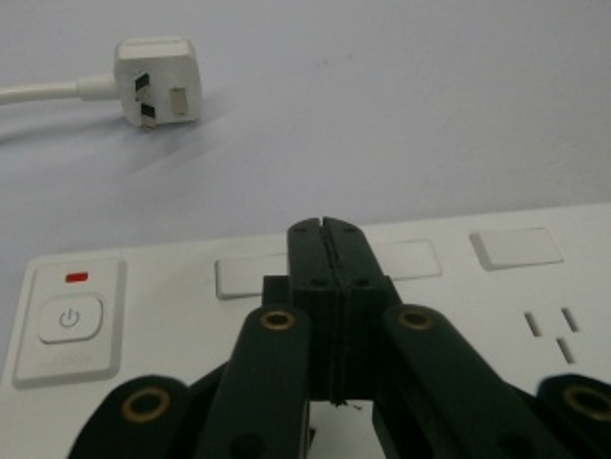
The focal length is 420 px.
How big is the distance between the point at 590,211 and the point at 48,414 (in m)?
0.19

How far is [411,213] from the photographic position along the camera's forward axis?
184mm

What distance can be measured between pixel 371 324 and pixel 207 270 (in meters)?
0.07

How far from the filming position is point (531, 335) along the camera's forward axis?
132 millimetres

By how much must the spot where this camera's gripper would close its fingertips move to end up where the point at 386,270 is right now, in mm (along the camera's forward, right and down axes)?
(24, 25, 6)

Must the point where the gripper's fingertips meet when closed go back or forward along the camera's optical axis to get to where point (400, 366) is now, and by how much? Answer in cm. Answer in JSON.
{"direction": "back", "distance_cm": 4.8}

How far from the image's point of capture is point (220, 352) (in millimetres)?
120

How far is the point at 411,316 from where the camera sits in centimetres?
7.5

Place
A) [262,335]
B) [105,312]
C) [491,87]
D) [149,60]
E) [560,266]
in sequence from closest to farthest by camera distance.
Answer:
[262,335], [105,312], [560,266], [149,60], [491,87]

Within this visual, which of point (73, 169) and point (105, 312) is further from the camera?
point (73, 169)

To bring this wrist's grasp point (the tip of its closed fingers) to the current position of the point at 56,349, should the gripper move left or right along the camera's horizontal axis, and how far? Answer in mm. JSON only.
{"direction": "left", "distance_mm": 73}

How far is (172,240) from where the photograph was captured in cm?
16.7

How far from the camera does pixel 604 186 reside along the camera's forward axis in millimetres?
202

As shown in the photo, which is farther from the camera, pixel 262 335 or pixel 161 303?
pixel 161 303

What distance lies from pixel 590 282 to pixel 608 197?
0.08 metres

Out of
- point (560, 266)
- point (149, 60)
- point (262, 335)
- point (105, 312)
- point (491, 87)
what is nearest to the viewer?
point (262, 335)

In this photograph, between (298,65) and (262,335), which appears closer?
(262,335)

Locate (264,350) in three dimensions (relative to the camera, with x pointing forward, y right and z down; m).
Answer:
(0.063, -0.006, 0.018)

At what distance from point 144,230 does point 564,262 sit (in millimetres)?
157

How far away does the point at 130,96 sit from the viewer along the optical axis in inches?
7.06

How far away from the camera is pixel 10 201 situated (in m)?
0.17

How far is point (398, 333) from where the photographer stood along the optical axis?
0.226ft

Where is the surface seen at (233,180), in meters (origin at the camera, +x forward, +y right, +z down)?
(0.186, -0.033, -0.022)

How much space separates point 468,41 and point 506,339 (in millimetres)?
197

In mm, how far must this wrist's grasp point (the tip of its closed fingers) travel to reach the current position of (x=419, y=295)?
43

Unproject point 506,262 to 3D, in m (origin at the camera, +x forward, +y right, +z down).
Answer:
(0.143, 0.067, 0.011)

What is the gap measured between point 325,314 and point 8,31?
0.27 m
